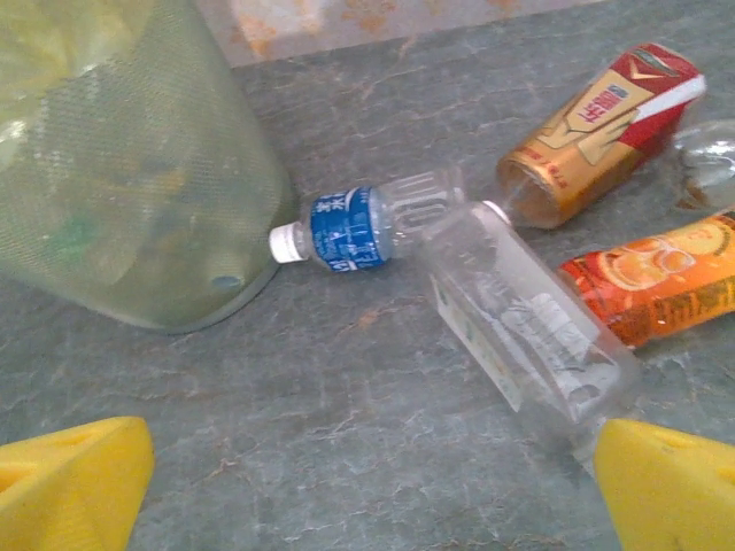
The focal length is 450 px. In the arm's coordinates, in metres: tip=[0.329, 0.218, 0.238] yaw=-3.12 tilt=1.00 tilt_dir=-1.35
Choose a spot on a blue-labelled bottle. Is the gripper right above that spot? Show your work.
Blue-labelled bottle: pixel (345, 227)
Spot straight below the gripper: (481, 496)
Error right in the picture ~ -0.071 m
Error up in the picture ~ 0.176 m
Picture right, in the arm's axes = (cos(yaw), sin(yaw)) = (cos(-3.12), sin(-3.12)) = (-1.000, -0.022)
Picture up, in the arm's axes = (-sin(yaw), cos(yaw)) = (0.022, -1.000)
Move = error right * picture right + error up * picture up = -0.071 * (-1.000, -0.022) + 0.176 * (0.022, -1.000) = (0.075, -0.174) m
Goal = tip + move = (0.329, 0.218) + (0.075, -0.174) = (0.404, 0.044) m
Length of the move = sqrt(0.075**2 + (-0.174)**2) = 0.189 m
Lined up (within 0.02 m)? 0.189 >= 0.02, so no
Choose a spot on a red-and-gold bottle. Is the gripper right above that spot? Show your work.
Red-and-gold bottle: pixel (602, 126)
Spot straight below the gripper: (481, 496)
Error right in the picture ~ 0.114 m
Error up in the picture ~ 0.220 m
Picture right, in the arm's axes = (cos(yaw), sin(yaw)) = (cos(-3.12), sin(-3.12)) = (-1.000, -0.022)
Picture up, in the arm's axes = (-sin(yaw), cos(yaw)) = (0.022, -1.000)
Move = error right * picture right + error up * picture up = 0.114 * (-1.000, -0.022) + 0.220 * (0.022, -1.000) = (-0.109, -0.223) m
Goal = tip + move = (0.329, 0.218) + (-0.109, -0.223) = (0.220, -0.005) m
Length of the move = sqrt((-0.109)**2 + (-0.223)**2) = 0.248 m
Lined up (within 0.02 m)? 0.248 >= 0.02, so no
